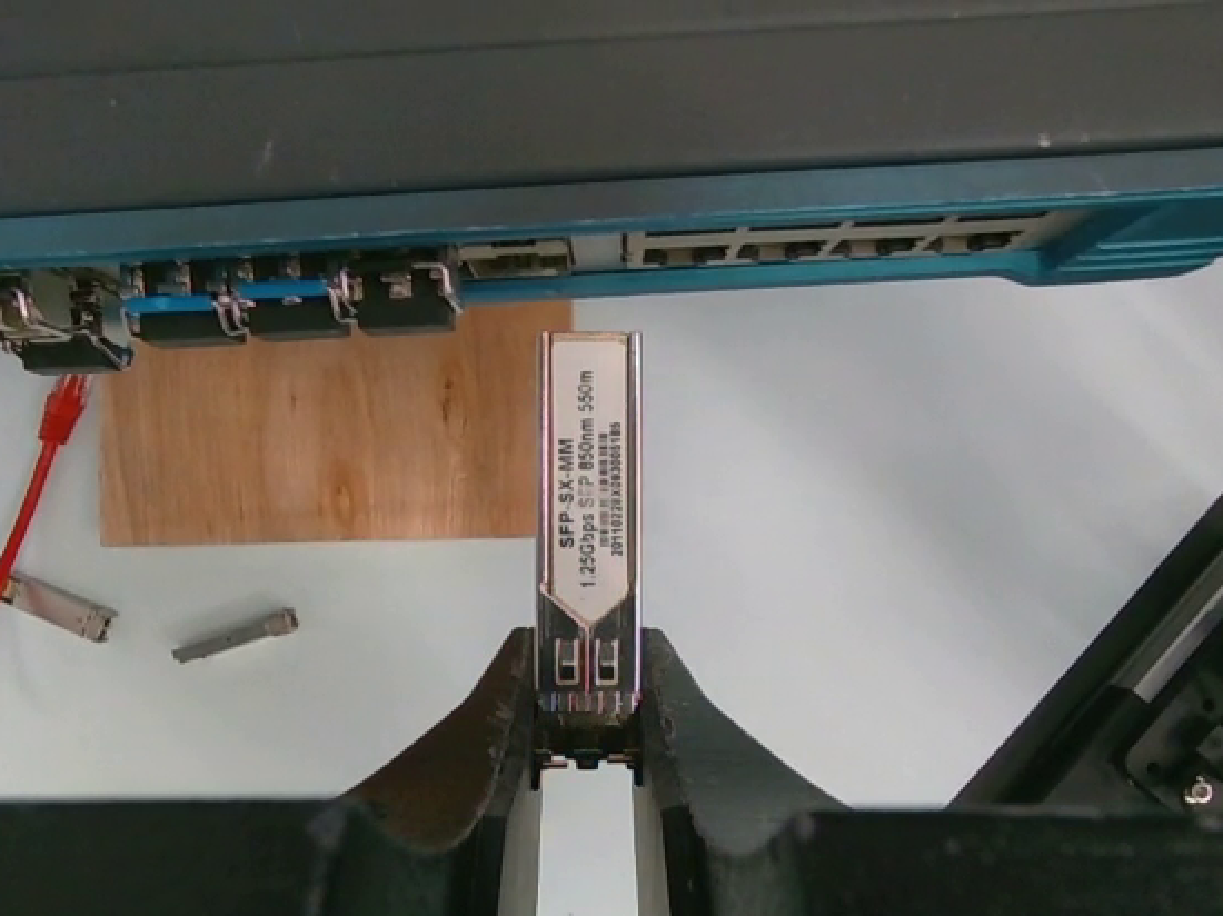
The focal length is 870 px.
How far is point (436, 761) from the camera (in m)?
0.09
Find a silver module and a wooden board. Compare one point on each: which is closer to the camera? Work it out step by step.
Silver module: pixel (590, 372), depth ≈ 11.8 cm
Wooden board: pixel (359, 439), depth ≈ 40.1 cm
Depths: 11.8 < 40.1
Closer to the camera: silver module
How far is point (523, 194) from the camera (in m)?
0.10
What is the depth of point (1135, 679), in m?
0.42
